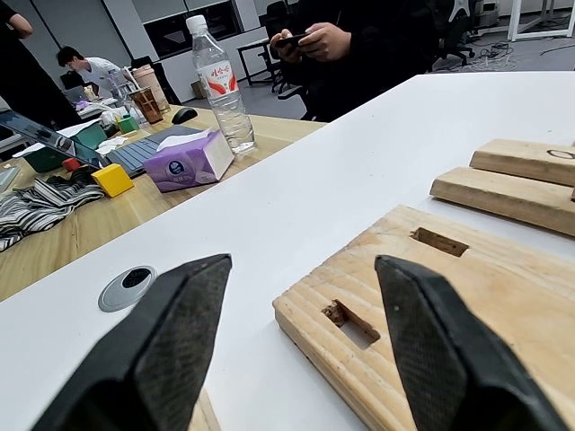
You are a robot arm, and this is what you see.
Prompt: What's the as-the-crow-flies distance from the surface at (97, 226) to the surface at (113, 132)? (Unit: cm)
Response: They're about 80.4 cm apart.

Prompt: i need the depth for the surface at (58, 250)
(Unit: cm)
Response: It's about 40.7 cm away.

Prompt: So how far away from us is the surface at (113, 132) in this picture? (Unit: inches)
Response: That's 40.8 in.

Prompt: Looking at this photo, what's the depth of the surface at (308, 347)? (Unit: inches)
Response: The surface at (308, 347) sits about 6.4 in away.

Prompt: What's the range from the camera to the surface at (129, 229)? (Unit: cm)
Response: Roughly 40.6 cm from the viewpoint.

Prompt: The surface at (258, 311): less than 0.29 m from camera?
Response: yep

